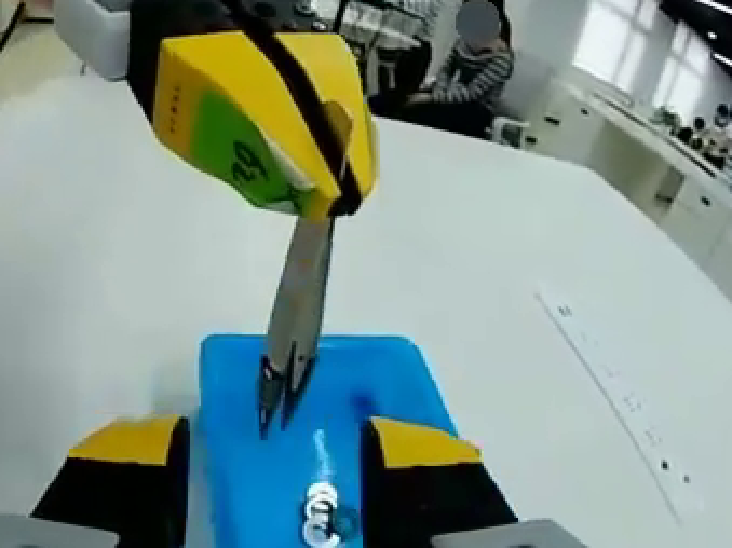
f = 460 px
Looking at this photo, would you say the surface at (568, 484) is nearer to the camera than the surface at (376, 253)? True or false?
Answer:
True.
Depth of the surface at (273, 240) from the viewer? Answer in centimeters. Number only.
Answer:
38.0
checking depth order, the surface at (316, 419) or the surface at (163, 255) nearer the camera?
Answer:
surface at (316, 419)
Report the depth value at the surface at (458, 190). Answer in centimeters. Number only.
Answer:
61.0
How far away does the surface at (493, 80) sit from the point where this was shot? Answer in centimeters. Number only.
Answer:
196.0
